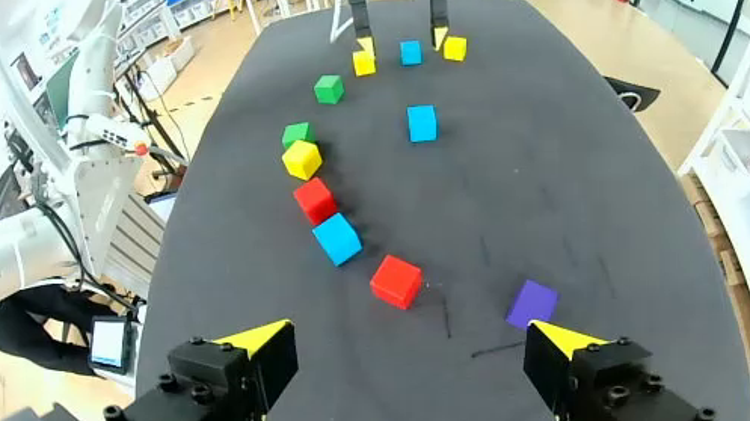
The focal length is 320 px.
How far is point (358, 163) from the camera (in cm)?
35.7
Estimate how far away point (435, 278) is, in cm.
27.7
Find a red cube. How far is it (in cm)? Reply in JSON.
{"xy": [397, 281], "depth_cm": 24.6}
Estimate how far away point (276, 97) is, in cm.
44.9
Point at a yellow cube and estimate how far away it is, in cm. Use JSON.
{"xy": [302, 157], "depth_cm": 32.5}
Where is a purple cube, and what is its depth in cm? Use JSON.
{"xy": [534, 304], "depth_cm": 22.9}
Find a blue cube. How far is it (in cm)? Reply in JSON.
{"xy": [337, 236], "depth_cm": 27.1}
